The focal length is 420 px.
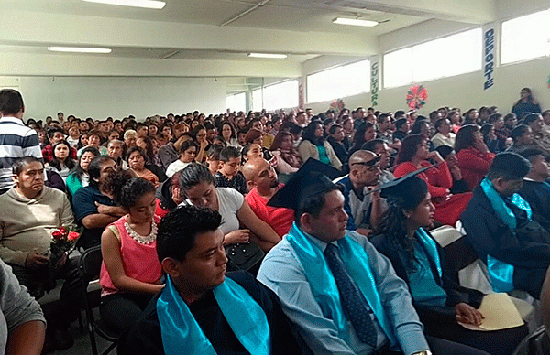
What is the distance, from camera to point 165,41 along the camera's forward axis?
344 inches

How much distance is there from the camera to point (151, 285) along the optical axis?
2074mm

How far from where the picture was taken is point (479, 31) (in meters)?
9.15

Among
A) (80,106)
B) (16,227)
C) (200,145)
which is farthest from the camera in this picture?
(80,106)

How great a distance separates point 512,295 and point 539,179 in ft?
3.63

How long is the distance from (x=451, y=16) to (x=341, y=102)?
6145 mm

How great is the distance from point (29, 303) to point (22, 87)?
1528cm

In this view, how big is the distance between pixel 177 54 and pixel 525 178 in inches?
442

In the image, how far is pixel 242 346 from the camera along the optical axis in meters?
1.36

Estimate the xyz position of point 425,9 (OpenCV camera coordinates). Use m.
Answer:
(2.55, -2.85, 7.17)

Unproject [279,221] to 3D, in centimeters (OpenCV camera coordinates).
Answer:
(3, 29, 275)

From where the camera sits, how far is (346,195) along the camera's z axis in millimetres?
2971

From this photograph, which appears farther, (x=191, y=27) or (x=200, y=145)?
(x=191, y=27)

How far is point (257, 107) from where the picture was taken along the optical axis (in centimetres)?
1988

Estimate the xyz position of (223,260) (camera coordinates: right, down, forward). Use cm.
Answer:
(-18, 28, 143)

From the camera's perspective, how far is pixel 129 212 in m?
2.23

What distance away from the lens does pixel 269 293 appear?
156 centimetres

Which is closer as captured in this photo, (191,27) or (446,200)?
(446,200)

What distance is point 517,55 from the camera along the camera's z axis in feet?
28.2

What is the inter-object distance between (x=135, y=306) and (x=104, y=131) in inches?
287

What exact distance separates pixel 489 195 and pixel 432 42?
8.98m

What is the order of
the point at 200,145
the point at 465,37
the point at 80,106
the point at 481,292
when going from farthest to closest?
the point at 80,106, the point at 465,37, the point at 200,145, the point at 481,292
